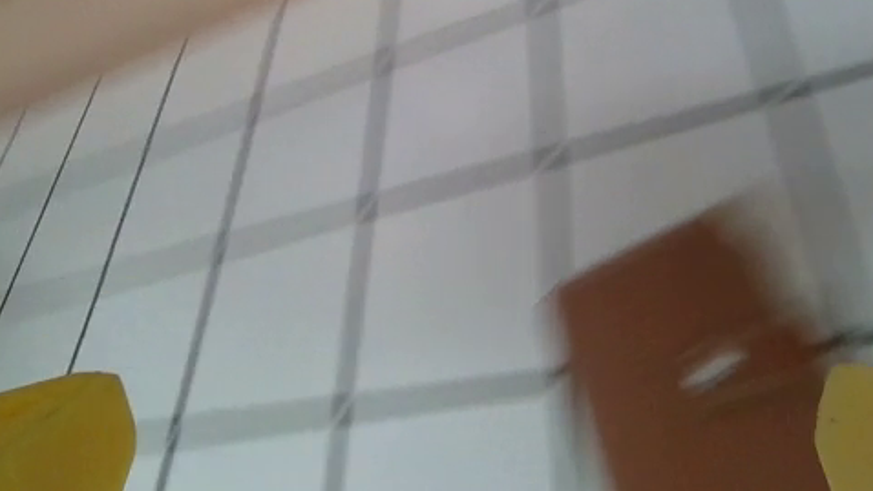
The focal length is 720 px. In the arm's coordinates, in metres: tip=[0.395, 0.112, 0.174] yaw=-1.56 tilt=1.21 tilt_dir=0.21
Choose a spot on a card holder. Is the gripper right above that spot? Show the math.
Card holder: at (705, 407)
Where the gripper would land: below the picture
Gap right in the picture ~ 0.002 m
Gap up in the picture ~ 0.045 m
Picture right, in the arm's axes = (cos(yaw), sin(yaw)) = (cos(-1.56), sin(-1.56)) = (0.011, -1.000)
Picture up, in the arm's axes = (-sin(yaw), cos(yaw)) = (1.000, 0.011)
Move = gap right * picture right + gap up * picture up = 0.002 * (0.011, -1.000) + 0.045 * (1.000, 0.011) = (0.045, -0.002) m
Goal = tip + move = (0.395, 0.112) + (0.045, -0.002) = (0.440, 0.110) m
Distance to move = sqrt(0.045**2 + (-0.002)**2) = 0.045 m
Lined up (within 0.02 m)? 0.045 >= 0.02, so no
